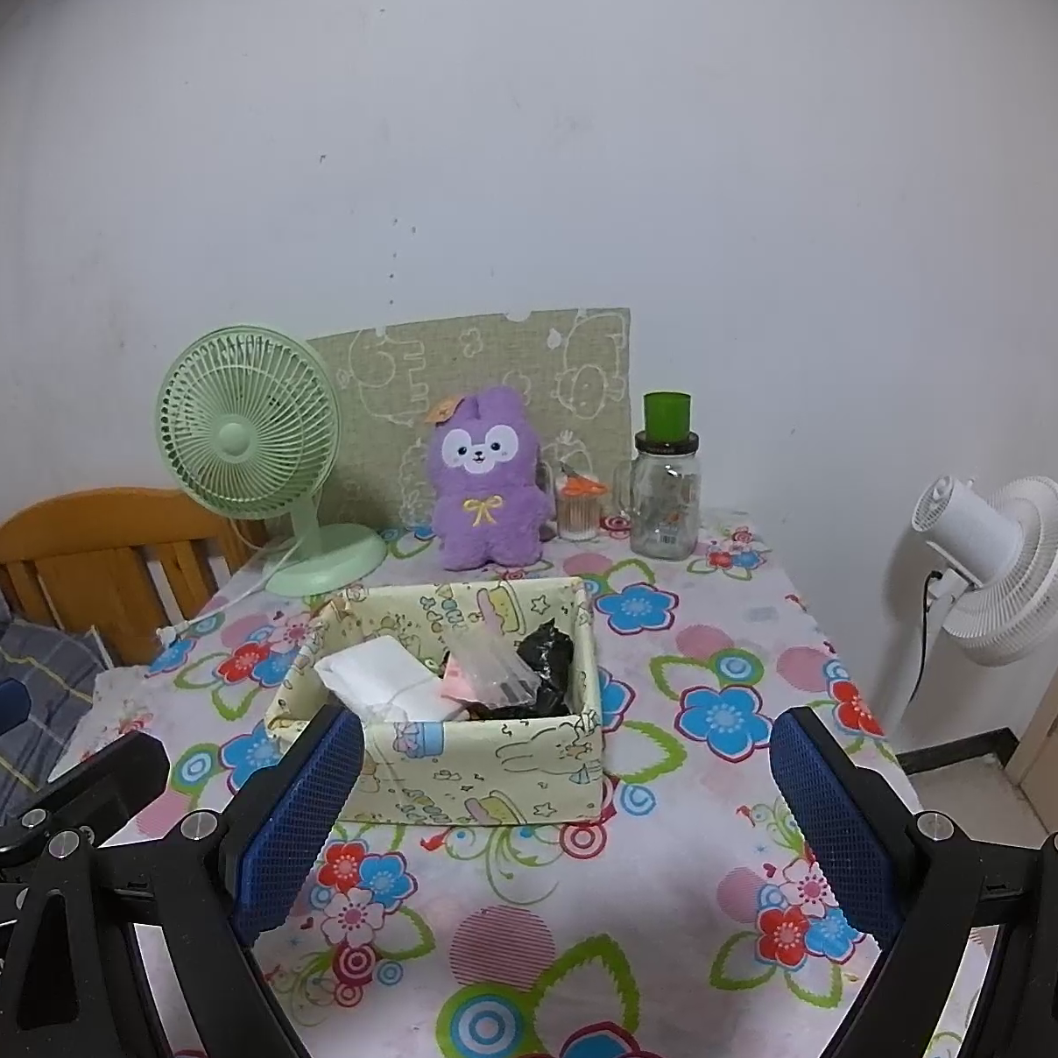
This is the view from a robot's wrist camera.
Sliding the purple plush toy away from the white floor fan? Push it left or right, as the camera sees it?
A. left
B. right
A
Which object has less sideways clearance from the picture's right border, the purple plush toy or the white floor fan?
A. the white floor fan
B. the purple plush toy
A
